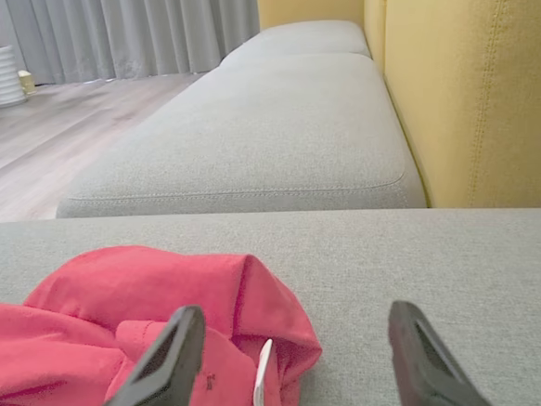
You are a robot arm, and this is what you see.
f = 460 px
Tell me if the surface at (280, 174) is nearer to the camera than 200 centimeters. yes
